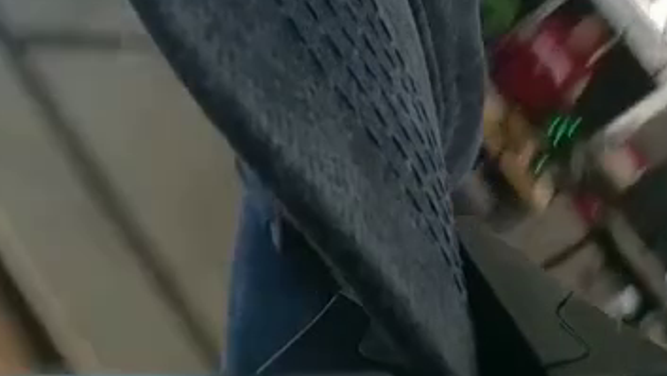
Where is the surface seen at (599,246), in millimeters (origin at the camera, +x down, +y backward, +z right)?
(321, -3261, 1459)

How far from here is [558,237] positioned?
3306 millimetres

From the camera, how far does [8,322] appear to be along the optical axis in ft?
1.825

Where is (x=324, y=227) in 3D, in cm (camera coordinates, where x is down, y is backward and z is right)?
(0.5, -7.2, -0.1)

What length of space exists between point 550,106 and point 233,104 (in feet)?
11.264

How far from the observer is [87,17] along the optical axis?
91.76 inches

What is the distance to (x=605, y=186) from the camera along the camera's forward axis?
3.191 metres

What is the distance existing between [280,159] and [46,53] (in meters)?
2.235

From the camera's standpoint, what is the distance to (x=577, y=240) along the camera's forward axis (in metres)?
3.285

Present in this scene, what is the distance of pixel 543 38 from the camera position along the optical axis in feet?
10.633

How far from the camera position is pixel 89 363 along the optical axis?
1.902 ft

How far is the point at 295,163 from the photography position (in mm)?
72
